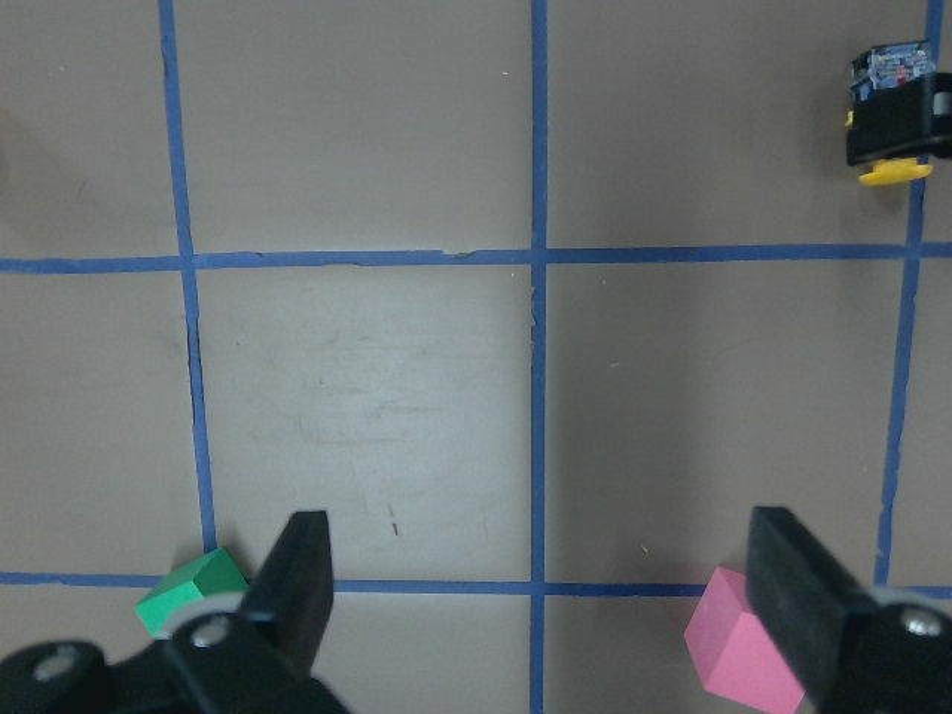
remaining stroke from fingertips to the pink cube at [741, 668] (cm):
24
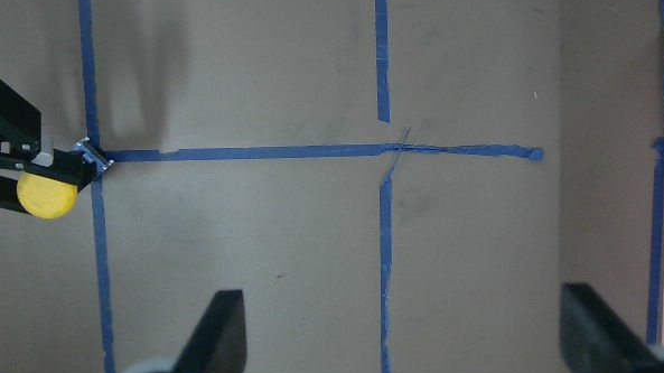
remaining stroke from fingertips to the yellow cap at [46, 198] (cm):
19
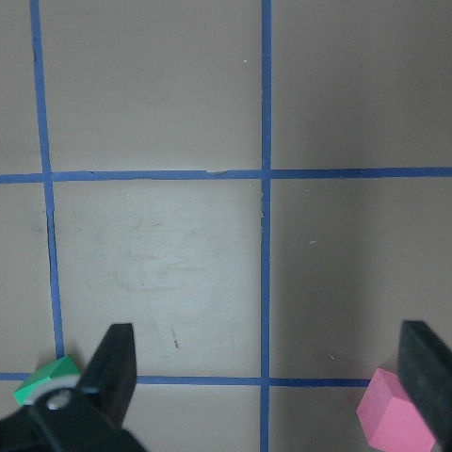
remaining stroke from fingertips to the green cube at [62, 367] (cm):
30
